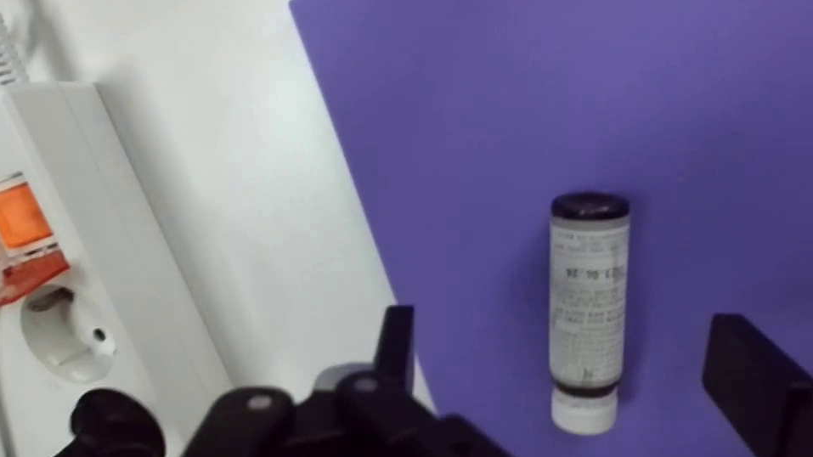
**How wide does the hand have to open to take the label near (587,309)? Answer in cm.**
Probably around 2.4 cm.

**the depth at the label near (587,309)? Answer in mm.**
The camera is 197 mm from the label near (587,309).

